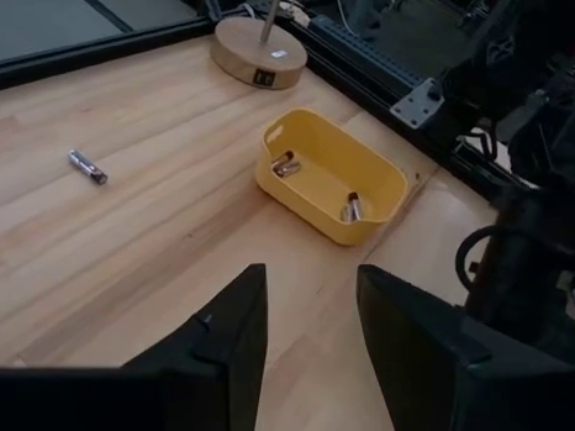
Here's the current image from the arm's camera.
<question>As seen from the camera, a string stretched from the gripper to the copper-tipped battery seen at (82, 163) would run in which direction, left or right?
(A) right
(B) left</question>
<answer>B</answer>
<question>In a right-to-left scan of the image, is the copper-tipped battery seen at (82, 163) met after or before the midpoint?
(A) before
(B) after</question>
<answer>B</answer>
